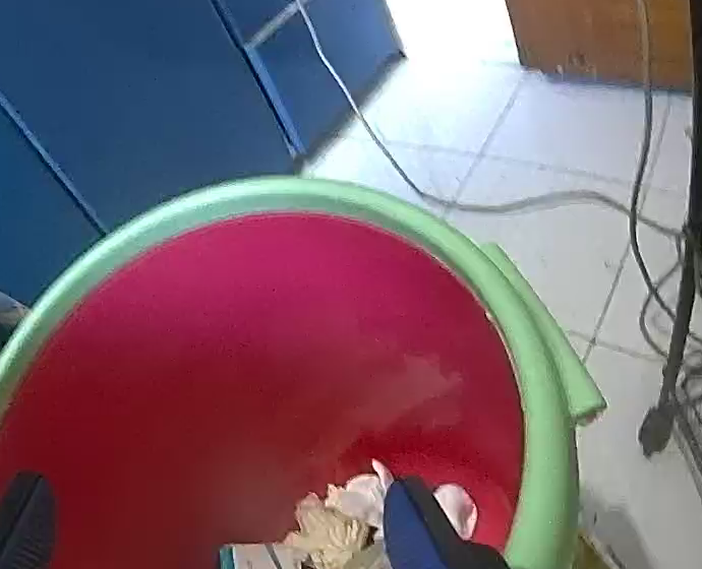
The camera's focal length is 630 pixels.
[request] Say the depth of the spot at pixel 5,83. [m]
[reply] Approximately 0.658 metres.
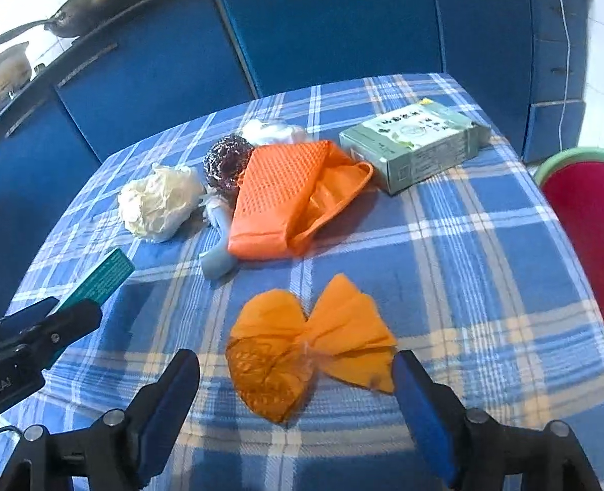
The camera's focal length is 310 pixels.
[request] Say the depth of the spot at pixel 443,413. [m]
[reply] Approximately 0.070 metres.
